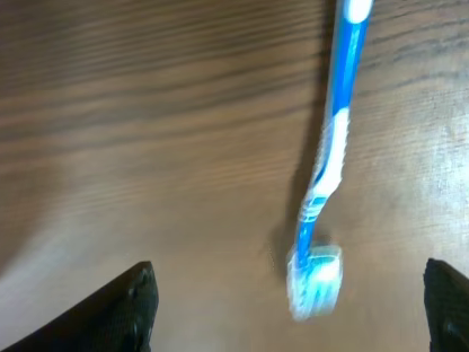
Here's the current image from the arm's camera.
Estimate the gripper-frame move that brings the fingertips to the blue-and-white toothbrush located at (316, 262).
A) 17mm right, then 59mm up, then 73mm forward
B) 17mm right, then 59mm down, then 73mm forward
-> B
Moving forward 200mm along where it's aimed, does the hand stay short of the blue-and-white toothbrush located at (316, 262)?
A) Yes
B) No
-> B
